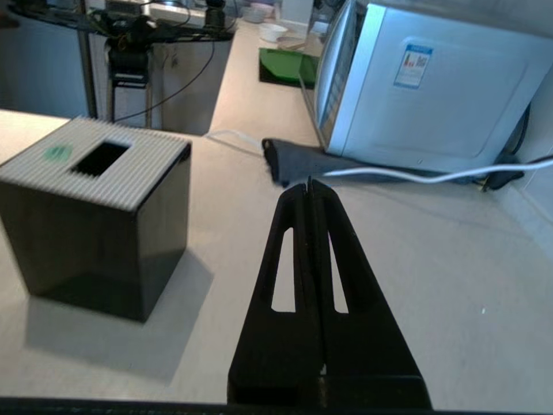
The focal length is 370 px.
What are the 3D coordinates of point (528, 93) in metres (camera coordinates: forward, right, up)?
(0.630, 0.432, 0.196)

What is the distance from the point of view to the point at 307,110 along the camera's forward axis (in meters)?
0.911

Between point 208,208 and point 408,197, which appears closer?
point 208,208

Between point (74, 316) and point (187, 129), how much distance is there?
1.519 metres

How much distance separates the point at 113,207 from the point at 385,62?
0.488 m

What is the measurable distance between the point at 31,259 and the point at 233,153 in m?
0.404

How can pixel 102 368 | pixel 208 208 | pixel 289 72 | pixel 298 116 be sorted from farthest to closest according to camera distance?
pixel 289 72
pixel 298 116
pixel 208 208
pixel 102 368

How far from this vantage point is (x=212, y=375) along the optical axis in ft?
1.144

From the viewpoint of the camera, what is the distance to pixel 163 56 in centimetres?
153.8

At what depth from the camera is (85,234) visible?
1.019 ft

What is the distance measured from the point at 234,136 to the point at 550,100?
1.887 feet

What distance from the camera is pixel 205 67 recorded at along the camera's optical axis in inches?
62.82

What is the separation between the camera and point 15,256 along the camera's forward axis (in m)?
0.346

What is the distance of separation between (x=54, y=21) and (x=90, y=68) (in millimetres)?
277

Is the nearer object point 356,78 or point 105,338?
point 105,338

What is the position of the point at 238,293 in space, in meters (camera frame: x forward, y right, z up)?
(0.433, -0.045, -0.100)

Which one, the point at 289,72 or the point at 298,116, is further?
the point at 289,72

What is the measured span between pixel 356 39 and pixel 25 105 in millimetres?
1704

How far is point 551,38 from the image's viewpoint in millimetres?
585

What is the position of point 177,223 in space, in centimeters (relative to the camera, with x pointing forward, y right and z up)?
(40.6, -10.9, -1.8)

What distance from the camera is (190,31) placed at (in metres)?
1.416

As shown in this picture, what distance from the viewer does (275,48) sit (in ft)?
4.378

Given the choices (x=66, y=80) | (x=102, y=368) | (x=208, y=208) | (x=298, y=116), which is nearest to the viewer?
(x=102, y=368)
